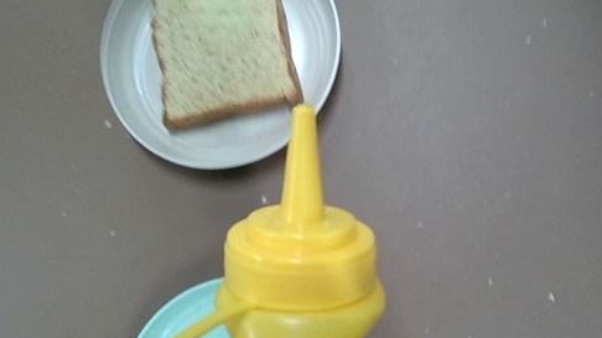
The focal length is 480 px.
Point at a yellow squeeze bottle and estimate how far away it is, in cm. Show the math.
Pixel: (301, 258)
Edges: (230, 322), (375, 273)
Apparent span = sqrt((375 - 230)**2 + (322 - 273)**2) = 153 px
Real span ~ 3.5 cm
Depth = focal length * real span / apparent span = 480 * 3.5 / 153 = 11.0 cm
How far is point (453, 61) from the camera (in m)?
0.39
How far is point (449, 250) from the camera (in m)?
0.37
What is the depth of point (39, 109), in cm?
42.6
